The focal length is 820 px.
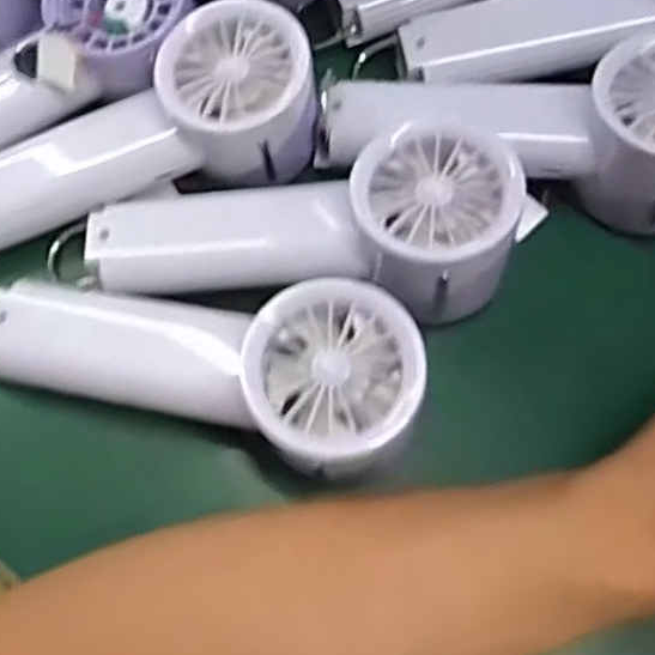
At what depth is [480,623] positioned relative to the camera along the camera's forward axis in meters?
0.272

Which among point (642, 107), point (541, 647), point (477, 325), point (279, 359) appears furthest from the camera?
point (477, 325)

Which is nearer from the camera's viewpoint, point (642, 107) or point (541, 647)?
point (541, 647)

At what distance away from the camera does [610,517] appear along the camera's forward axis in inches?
10.82

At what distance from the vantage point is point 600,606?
26.5 centimetres

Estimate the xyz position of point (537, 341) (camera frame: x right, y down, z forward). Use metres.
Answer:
(0.092, 0.005, 0.386)

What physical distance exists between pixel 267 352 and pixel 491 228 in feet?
0.308

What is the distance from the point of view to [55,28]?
0.327m

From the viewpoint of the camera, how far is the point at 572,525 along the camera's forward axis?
27.6 centimetres

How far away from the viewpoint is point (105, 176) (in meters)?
0.348

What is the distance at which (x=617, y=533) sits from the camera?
0.890 feet

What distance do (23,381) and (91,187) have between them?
91 millimetres

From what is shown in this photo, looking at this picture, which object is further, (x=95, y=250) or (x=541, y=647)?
(x=95, y=250)

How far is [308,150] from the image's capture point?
36.0 cm

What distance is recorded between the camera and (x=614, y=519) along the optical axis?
0.274 m

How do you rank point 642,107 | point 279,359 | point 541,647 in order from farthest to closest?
point 642,107
point 279,359
point 541,647

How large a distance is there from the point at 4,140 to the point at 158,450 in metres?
0.153

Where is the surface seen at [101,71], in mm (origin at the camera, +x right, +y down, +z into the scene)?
(-99, -112, 339)

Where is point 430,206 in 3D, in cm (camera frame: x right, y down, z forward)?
(3.8, -4.6, 31.2)

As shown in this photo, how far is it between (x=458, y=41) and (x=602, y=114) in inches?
8.74

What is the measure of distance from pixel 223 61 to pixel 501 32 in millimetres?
250

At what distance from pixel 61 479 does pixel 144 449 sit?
3.5 centimetres

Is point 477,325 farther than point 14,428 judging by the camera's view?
Yes
